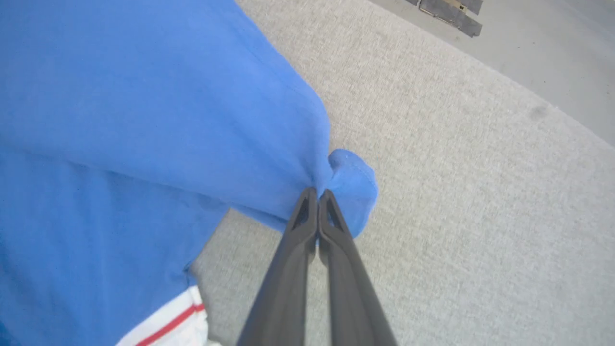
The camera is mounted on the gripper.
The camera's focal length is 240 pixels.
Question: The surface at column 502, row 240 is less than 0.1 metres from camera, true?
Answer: No.

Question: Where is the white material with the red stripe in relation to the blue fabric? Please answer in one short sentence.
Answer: The white material with the red stripe is next to the lower part of the blue fabric.

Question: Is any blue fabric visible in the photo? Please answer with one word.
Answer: Yes

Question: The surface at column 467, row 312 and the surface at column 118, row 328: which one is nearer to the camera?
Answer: surface at column 118, row 328

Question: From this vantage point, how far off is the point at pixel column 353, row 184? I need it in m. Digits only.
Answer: 0.141

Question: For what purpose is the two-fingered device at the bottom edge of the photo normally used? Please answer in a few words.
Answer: Gripping and moving objects.

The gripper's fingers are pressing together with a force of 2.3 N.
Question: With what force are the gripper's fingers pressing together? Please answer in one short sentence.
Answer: The gripper's fingers are pressing together with a force of 2.3 N.

